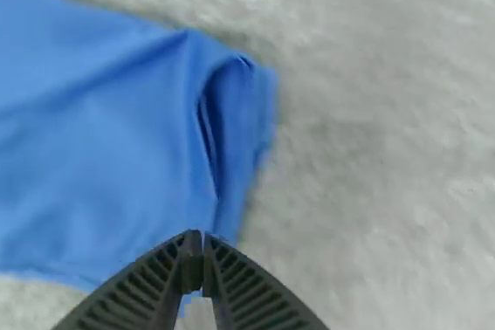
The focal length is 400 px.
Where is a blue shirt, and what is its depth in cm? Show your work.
Pixel: (87, 144)
Opposite edges: (52, 279), (134, 17)
Size in the image = √((134 − 52)² + (279 − 17)²) = 275 px
Real size ≈ 16.3 cm
Distance = focal length × real size / size in the image = 400 × 16.3 / 275 = 23.7 cm
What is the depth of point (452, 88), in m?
0.27
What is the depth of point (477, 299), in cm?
28.2
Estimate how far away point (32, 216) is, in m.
0.23
